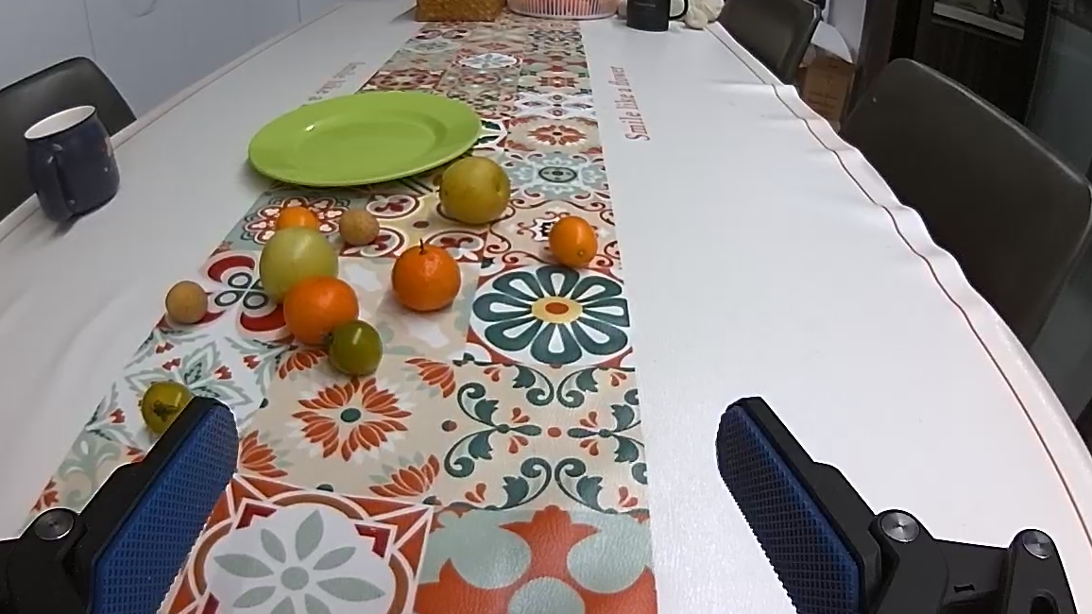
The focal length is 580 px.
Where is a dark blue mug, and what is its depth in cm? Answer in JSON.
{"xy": [73, 171], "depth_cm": 43.0}
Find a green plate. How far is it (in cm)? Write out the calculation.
Pixel: (362, 137)
Endpoints: (249, 155), (479, 121)
Size in pixels = √((479 − 249)² + (155 − 121)²) = 232 px
Real size ≈ 21.7 cm
Distance from the camera = focal length × real size / size in pixels = 580 × 21.7 / 232 = 54.2 cm
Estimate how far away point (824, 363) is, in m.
0.287
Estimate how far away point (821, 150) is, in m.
0.544
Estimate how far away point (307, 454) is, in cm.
24.9
